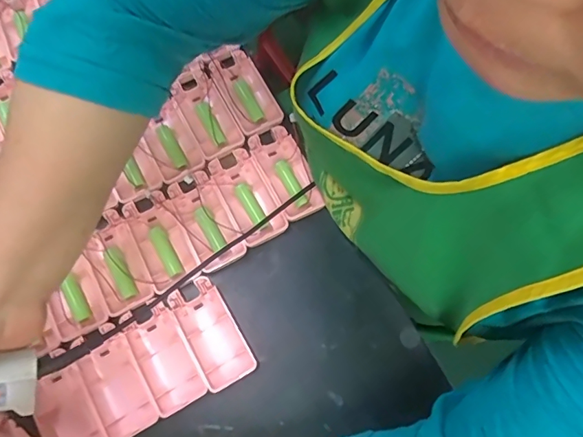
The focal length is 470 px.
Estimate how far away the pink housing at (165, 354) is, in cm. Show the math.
Edge pixels: (153, 309), (192, 402)
Real size ≈ 8.9 cm
Size in pixels = sqrt((192 - 153)^2 + (402 - 309)^2) = 101 px
Distance = focal length * real size / size in pixels = 470 * 8.9 / 101 = 41.4 cm
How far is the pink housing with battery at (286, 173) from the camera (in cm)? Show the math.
Edge pixels: (255, 135), (301, 219)
Real size ≈ 9.3 cm
Size in pixels = sqrt((301 - 255)^2 + (219 - 135)^2) = 96 px
Distance = focal length * real size / size in pixels = 470 * 9.3 / 96 = 45.5 cm
